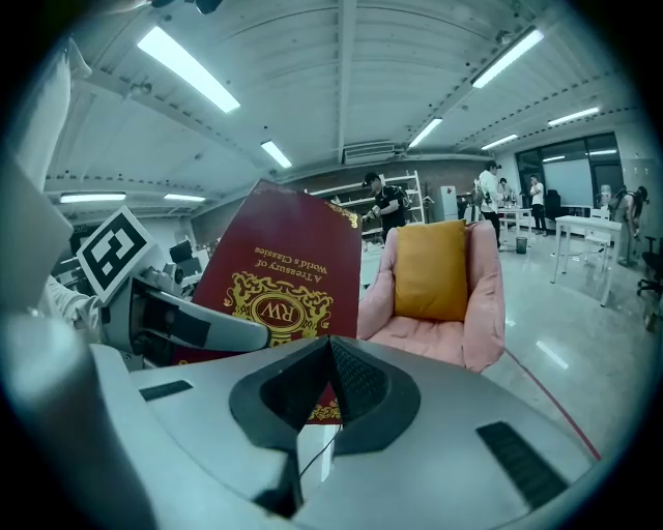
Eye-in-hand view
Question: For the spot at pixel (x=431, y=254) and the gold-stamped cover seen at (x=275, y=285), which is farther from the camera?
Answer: The spot at pixel (x=431, y=254)

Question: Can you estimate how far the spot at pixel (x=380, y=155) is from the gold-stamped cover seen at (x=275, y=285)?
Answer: 4.41 m

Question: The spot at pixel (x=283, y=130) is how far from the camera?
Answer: 2.20 m

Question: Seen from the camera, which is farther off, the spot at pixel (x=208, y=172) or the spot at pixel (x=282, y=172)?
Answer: The spot at pixel (x=282, y=172)

